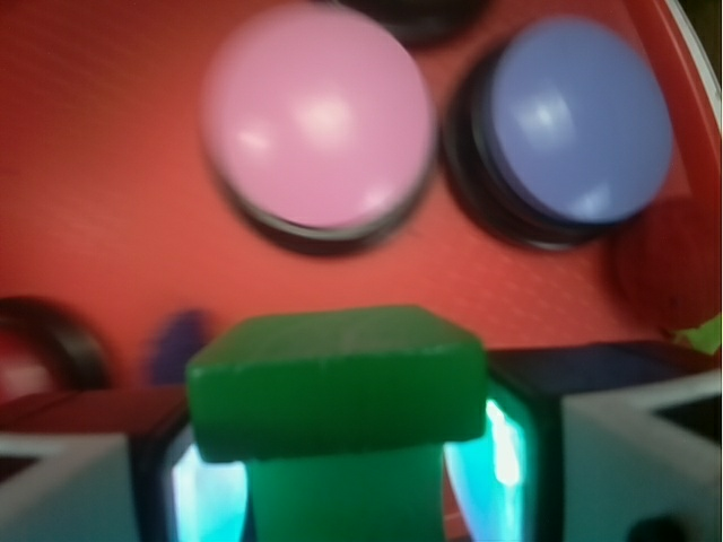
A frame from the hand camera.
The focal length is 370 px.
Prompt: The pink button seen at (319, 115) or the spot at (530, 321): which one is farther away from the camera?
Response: the spot at (530, 321)

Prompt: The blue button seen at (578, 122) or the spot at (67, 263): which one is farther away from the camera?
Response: the spot at (67, 263)

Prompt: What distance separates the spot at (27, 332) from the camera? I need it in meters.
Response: 0.130 m

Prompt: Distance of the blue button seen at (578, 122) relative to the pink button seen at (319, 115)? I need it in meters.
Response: 0.085 m

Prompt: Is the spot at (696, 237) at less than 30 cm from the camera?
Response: yes

